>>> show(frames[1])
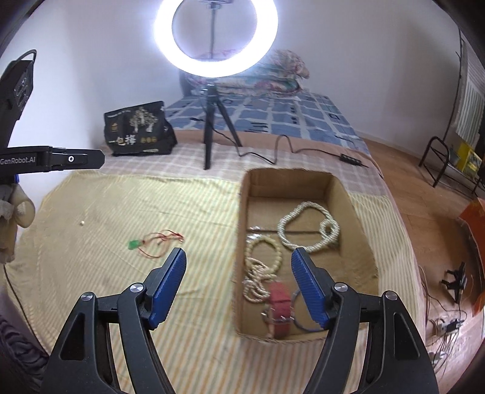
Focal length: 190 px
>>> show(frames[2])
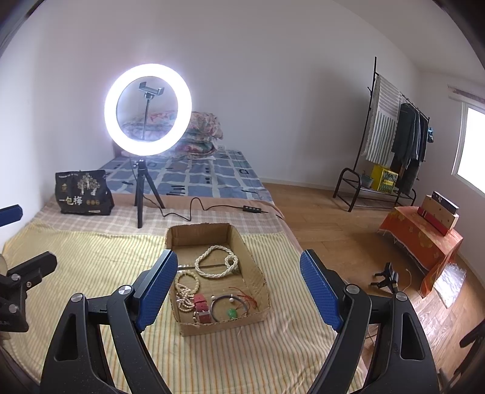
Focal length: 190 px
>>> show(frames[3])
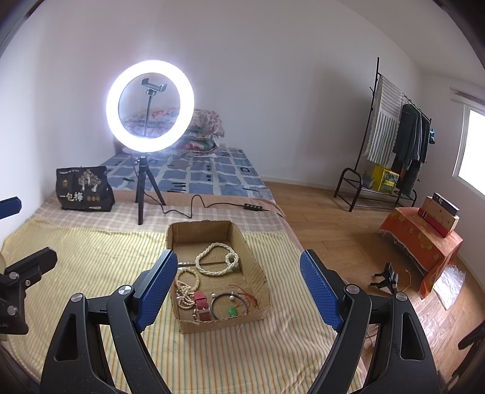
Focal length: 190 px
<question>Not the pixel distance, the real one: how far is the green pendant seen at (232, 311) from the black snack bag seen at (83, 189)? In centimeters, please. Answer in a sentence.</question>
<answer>distance from the green pendant seen at (232, 311) to the black snack bag seen at (83, 189) is roughly 58.5 centimeters</answer>
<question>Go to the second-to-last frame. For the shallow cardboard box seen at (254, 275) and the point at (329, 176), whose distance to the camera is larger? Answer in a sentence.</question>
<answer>Of the shallow cardboard box seen at (254, 275) and the point at (329, 176), the one with the larger depth is the point at (329, 176).</answer>
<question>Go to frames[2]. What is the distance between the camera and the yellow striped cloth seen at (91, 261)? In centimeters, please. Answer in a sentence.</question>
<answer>The distance between the camera and the yellow striped cloth seen at (91, 261) comes out to 34.0 centimeters.</answer>
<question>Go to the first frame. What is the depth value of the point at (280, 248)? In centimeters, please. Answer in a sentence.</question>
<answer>The point at (280, 248) has a depth from the camera of 26.7 centimeters.</answer>
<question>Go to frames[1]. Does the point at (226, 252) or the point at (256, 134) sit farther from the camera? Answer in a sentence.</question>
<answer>Of the point at (226, 252) and the point at (256, 134), the one sitting further away is the point at (256, 134).</answer>
